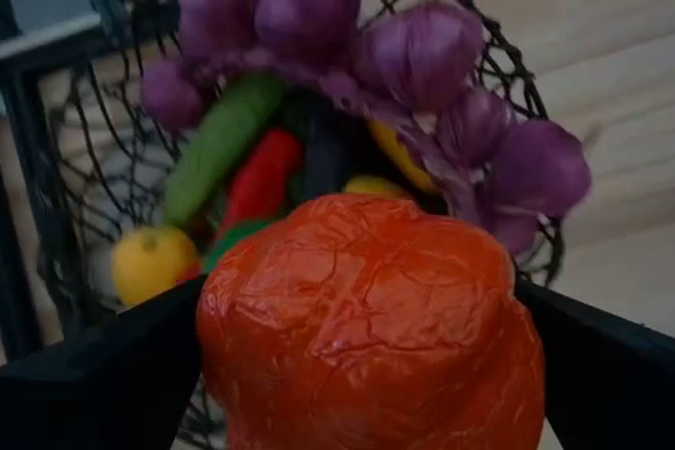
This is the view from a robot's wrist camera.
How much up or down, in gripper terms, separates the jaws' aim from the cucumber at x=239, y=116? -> 1.4 in up
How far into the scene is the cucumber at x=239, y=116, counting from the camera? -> around 10.2 in
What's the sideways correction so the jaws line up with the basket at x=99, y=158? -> 8.2 in to the left
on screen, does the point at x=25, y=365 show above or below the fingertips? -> below
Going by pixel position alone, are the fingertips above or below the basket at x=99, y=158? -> below
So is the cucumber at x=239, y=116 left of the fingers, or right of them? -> left
